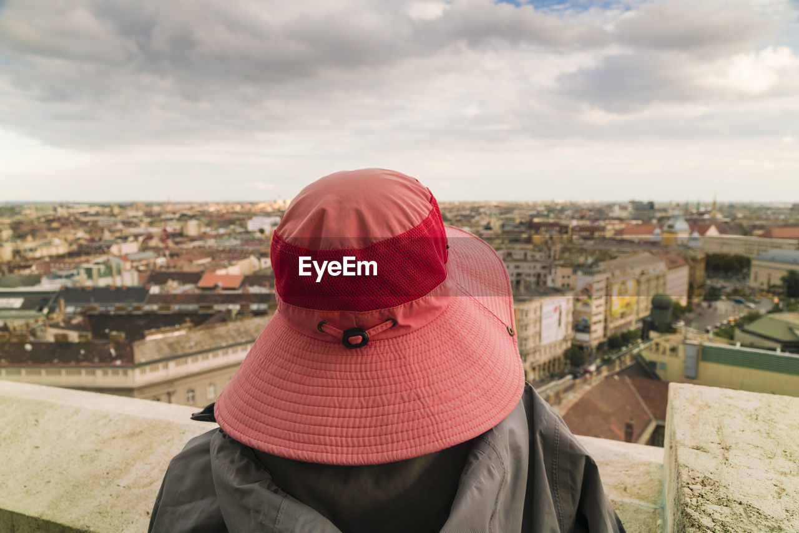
The hat crown @ x=359, y=241 is it farther from camera than pixel x=98, y=438?
Options: Yes | No
No
What's the camera depth reading for the hat chin cord @ x=354, y=332?
Options: 36.3 centimeters | 12.2 centimeters | 21.0 centimeters | 62.8 centimeters
62.8 centimeters
between pixel x=158, y=455 and the red sun hat @ x=374, y=331 which is further from camera
Options: pixel x=158, y=455 | the red sun hat @ x=374, y=331
pixel x=158, y=455
